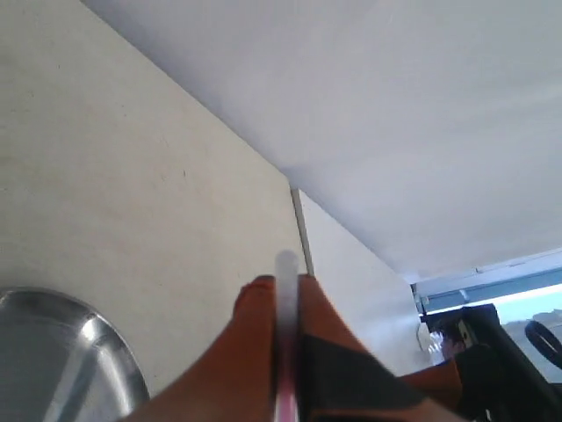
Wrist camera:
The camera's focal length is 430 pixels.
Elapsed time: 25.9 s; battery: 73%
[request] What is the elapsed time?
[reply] 25.9 s
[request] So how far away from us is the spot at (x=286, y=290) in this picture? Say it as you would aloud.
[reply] Ten centimetres
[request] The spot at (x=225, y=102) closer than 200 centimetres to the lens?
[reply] Yes
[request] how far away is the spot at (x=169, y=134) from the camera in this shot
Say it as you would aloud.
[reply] Sixty-five centimetres
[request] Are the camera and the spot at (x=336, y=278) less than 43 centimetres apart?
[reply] No
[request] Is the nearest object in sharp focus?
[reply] No, it's blurry
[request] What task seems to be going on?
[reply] Unclear from this photo
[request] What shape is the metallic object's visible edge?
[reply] Its visible edge is curved and rounded.
